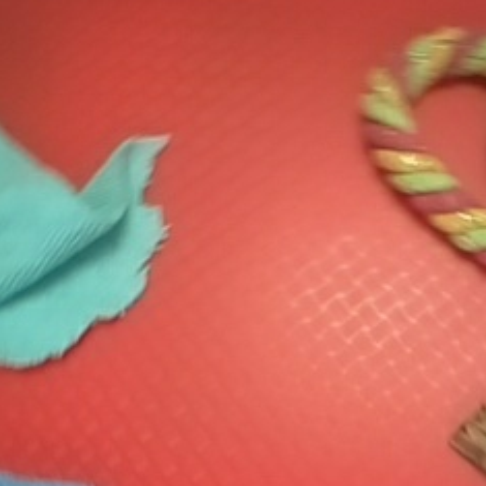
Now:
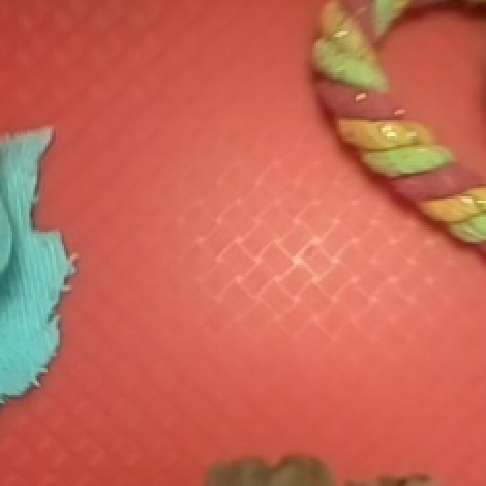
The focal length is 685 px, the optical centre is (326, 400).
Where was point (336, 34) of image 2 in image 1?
[380, 89]
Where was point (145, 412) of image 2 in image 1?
[198, 349]
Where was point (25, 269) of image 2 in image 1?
[132, 230]
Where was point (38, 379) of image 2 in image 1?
[124, 311]
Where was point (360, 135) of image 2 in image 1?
[390, 161]
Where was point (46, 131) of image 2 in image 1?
[164, 137]
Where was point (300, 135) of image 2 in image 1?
[348, 161]
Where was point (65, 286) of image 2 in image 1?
[157, 247]
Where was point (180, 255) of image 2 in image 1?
[245, 236]
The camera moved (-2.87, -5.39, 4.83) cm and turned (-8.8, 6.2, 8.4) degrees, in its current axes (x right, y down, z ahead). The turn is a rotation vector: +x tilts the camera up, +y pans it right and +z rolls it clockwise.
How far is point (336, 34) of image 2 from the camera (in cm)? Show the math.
In image 1: (380, 89)
Lens distortion: too large to triangulate
Depth by eye: about 18.5 cm
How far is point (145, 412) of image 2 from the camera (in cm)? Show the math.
In image 1: (198, 349)
Lens distortion: small
Corrected for the turn = (198, 349) rotated by (8.8, -6.2, -8.4) degrees = (101, 265)
Disparity in y = 265 - 412 = -147 px
Pixels from centre = 265 - 400 = -135 px
Depth = (focal length * move down - pixels from centre * move ahead) / disparity = (685 * (-5.39) - (-135) * 4.83) / (-147) = (-3692.15 - (-652.05)) / (-147) = -3040.1 / (-147) = 20.7 cm
